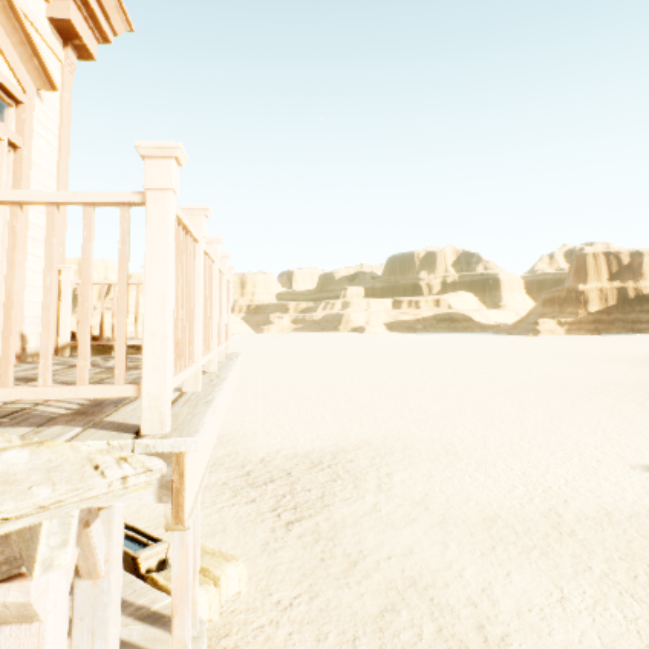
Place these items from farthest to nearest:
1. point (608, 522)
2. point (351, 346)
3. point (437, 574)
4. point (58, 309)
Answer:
point (351, 346)
point (608, 522)
point (437, 574)
point (58, 309)

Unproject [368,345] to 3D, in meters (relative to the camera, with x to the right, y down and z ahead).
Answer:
(6.00, 2.48, 70.59)

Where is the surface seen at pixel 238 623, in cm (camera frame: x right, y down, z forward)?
(-112, 374, 673)

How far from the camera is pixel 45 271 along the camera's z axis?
1.72 metres

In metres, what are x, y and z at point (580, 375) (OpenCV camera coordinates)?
(16.23, 3.01, 32.52)

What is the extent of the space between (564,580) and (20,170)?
889cm

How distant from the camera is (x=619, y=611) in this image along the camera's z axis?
7.06 metres

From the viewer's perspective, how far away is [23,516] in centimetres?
134

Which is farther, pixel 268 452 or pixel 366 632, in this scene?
pixel 268 452

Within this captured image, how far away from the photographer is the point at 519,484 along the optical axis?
12.0 meters

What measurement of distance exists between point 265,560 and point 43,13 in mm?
8211

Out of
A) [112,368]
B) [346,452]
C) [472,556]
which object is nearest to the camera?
[112,368]

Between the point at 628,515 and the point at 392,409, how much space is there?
1153cm

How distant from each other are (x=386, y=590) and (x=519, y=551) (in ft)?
8.51

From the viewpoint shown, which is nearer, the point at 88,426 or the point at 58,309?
the point at 88,426

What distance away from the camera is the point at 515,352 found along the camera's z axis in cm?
5295

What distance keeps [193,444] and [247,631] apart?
5.92 meters

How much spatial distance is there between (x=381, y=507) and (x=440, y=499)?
1.34 meters

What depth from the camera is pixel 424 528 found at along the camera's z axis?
9.57 meters

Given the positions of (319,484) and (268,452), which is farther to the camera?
(268,452)

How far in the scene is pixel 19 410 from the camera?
7.30 ft

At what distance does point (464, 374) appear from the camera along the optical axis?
111ft

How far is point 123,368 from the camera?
1767mm
